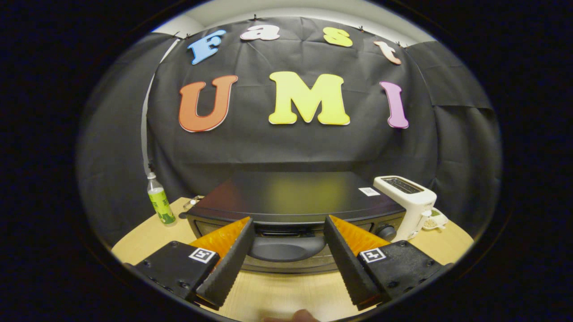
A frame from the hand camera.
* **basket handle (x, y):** Not in frame
* **distance from camera to the small white sticker near (369,192):** 22.9 centimeters
